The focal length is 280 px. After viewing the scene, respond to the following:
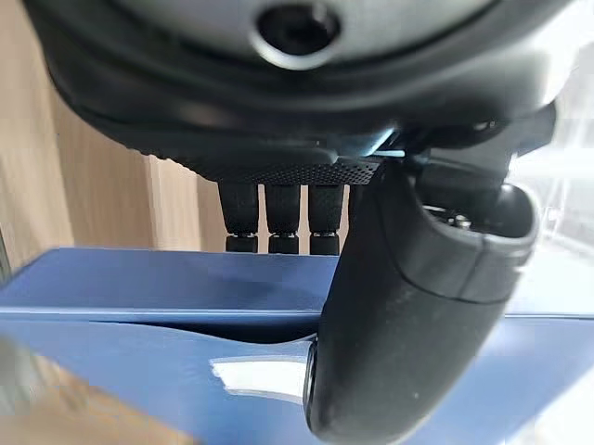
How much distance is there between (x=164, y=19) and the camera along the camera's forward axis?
4.3cm

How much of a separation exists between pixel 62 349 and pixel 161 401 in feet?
0.164

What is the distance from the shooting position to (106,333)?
0.104 metres

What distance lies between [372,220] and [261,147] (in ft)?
0.099

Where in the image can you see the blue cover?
[140,306]

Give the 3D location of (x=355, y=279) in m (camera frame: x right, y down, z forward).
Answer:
(0.011, 0.011, 0.070)

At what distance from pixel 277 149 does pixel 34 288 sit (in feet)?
0.373

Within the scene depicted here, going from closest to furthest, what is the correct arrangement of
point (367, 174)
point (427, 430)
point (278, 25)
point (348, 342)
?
point (278, 25)
point (348, 342)
point (367, 174)
point (427, 430)

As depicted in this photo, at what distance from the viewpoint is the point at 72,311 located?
0.323 feet

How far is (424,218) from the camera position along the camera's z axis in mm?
55

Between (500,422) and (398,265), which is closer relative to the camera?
(398,265)

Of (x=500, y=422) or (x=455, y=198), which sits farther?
(x=500, y=422)

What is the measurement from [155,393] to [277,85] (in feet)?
0.477

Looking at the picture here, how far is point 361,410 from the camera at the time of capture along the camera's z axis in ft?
0.267

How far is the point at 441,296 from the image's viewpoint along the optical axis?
59mm

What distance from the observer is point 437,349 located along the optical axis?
66mm

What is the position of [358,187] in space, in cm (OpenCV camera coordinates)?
(2.0, -1.9, 11.4)

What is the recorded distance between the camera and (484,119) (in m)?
0.053
